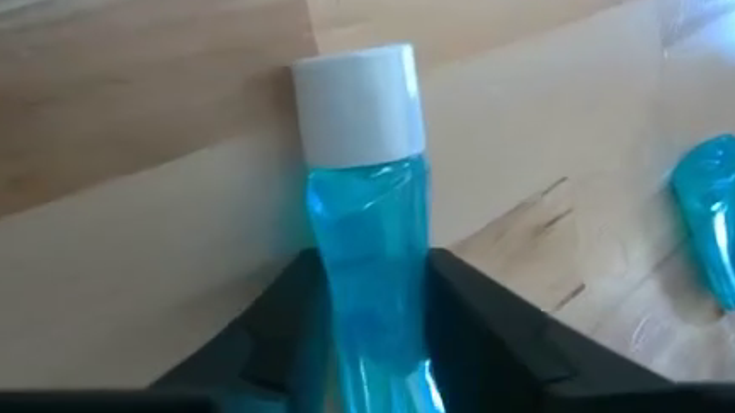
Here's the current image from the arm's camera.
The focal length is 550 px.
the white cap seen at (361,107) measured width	1.9 centimetres
